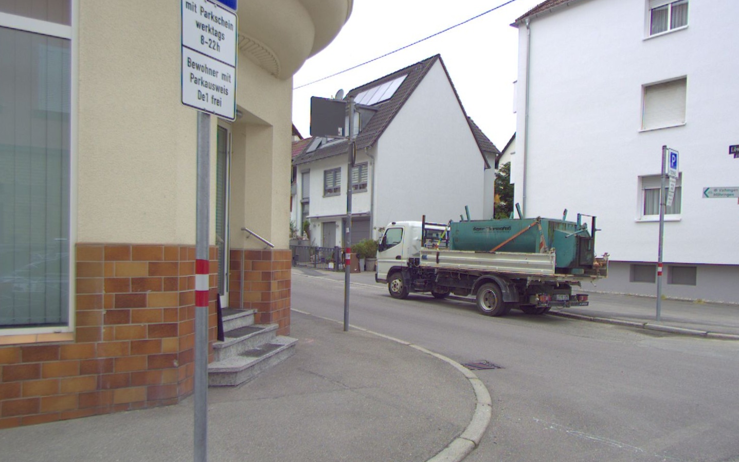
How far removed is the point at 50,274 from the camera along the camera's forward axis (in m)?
3.96

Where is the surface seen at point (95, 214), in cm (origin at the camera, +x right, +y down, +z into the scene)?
(-215, -12, 392)

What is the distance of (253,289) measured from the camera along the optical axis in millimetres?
6112

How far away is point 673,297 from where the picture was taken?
1483cm

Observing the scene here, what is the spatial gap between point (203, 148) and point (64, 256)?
1527 mm

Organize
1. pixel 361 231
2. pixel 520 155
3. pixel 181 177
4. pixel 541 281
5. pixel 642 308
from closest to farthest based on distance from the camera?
pixel 181 177 → pixel 541 281 → pixel 642 308 → pixel 520 155 → pixel 361 231

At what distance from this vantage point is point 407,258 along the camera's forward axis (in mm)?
14141

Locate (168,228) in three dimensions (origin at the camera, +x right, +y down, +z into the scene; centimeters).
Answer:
(-169, -2, 420)

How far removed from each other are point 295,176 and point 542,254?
906 inches

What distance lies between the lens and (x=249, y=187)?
242 inches

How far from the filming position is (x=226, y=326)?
5343mm

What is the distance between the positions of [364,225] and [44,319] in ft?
74.7

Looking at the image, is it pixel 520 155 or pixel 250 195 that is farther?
pixel 520 155

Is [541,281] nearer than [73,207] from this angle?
No

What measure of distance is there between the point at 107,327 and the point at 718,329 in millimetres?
10805

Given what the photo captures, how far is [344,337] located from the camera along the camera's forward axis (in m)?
7.21

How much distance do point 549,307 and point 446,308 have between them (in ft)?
9.69

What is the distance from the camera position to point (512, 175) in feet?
65.2

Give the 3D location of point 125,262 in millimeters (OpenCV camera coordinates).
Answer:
(-1973, 241, 4028)

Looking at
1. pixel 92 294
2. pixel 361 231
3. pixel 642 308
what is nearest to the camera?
pixel 92 294

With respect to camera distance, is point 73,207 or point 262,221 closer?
point 73,207

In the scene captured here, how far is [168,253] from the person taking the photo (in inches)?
163

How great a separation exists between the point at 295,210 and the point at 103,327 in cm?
2804
